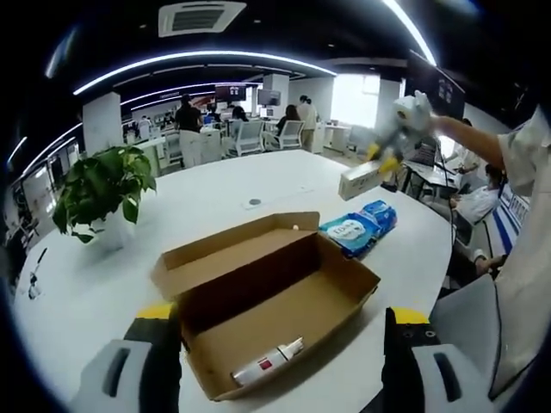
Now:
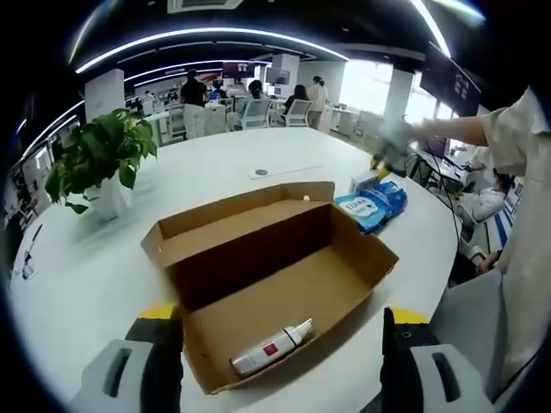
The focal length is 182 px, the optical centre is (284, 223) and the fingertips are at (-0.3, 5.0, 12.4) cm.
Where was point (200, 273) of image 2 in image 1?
[202, 301]
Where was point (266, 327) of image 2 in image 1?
[262, 346]
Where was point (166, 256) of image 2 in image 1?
[172, 287]
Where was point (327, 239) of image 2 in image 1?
[316, 265]
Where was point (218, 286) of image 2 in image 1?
[219, 311]
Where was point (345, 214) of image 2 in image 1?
[331, 242]
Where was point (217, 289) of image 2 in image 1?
[218, 314]
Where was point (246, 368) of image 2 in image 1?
[245, 380]
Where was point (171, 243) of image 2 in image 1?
[175, 274]
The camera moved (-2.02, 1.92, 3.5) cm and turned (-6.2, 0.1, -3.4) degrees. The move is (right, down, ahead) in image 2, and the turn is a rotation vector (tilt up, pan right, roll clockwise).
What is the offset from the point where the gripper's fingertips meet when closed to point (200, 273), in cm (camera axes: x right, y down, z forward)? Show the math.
In image 1: (202, 301)
Lens distortion: too large to triangulate
Depth ≈ 21.8 cm
Right of the camera ≈ -11.2 cm
Down from the camera ≈ 6.6 cm
From the fingertips = (right, down, depth) − fingertips = (-11.2, 6.6, 21.8) − (-0.3, 5.0, 12.4) = (-10.9, 1.6, 9.4) cm
Would closing now pinch that exact spot? no
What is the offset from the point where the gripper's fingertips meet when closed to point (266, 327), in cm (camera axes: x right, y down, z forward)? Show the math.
In image 1: (262, 346)
Lens distortion: too large to triangulate
Depth ≈ 22.4 cm
Right of the camera ≈ -2.5 cm
Down from the camera ≈ 14.5 cm
From the fingertips = (right, down, depth) − fingertips = (-2.5, 14.5, 22.4) − (-0.3, 5.0, 12.4) = (-2.2, 9.5, 10.0) cm
Would closing now pinch that exact spot? no
